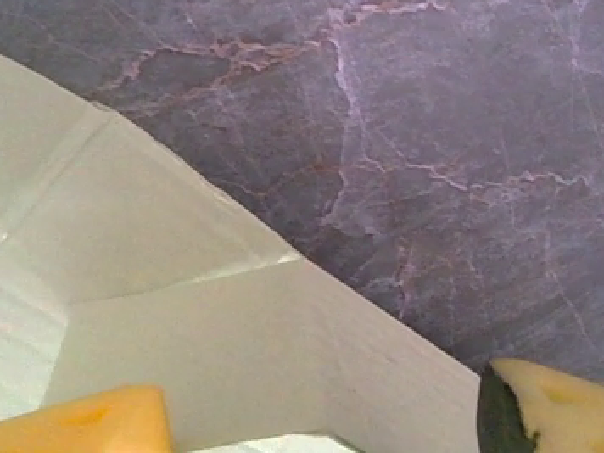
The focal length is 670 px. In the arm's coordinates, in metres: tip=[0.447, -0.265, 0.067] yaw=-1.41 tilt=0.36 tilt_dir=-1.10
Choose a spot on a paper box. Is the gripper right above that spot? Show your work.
Paper box: pixel (167, 301)
Spot straight below the gripper: (313, 384)
Error right in the image ~ -0.016 m
Error up in the image ~ -0.001 m
Image right, in the arm's axes = (cos(yaw), sin(yaw)) = (cos(-1.41), sin(-1.41)) = (0.160, -0.987)
Image up, in the arm's axes = (-sin(yaw), cos(yaw)) = (0.987, 0.160)
Move = error right * image right + error up * image up = -0.016 * (0.160, -0.987) + (-0.001) * (0.987, 0.160) = (-0.004, 0.016) m
Goal = tip + move = (0.447, -0.265) + (-0.004, 0.016) = (0.443, -0.249) m
Length of the move = sqrt((-0.004)**2 + 0.016**2) = 0.016 m
Lined up (within 0.02 m)? 0.016 < 0.02, so yes
